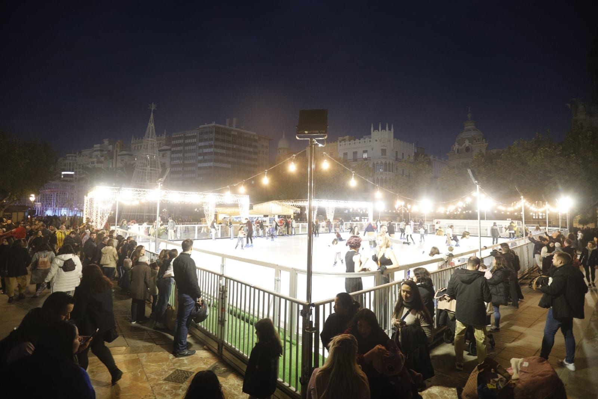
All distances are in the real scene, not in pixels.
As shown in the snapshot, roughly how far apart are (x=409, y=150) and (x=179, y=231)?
62.6 m

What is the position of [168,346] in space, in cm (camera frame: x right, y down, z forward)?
(-209, 235, 489)

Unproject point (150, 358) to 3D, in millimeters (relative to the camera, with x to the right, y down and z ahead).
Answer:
(-2174, 2322, 4469)

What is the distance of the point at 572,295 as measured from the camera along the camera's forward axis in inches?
160

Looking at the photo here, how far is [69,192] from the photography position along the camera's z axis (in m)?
59.7

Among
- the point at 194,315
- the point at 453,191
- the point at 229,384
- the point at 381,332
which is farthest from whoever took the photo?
the point at 453,191

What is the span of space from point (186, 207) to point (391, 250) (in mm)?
60860

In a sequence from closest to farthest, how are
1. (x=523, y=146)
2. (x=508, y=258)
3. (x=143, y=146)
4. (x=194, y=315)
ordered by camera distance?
1. (x=194, y=315)
2. (x=508, y=258)
3. (x=523, y=146)
4. (x=143, y=146)

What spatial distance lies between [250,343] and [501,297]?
4425mm

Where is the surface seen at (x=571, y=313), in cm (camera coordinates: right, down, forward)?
(362, 151, 405)

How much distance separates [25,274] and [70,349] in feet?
23.7

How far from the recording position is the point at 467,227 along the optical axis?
3028cm

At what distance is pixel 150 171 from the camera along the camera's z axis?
37500 mm

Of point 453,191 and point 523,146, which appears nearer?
point 523,146

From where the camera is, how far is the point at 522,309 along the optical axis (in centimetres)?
701

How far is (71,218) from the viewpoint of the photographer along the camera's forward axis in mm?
33281

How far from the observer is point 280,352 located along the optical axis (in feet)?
9.07

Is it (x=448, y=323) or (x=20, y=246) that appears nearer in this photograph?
(x=448, y=323)

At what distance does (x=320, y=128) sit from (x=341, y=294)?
1.94 meters

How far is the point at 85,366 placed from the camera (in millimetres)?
3693

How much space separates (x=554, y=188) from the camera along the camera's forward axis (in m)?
25.0

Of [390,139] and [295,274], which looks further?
[390,139]

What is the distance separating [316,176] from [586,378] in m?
42.4
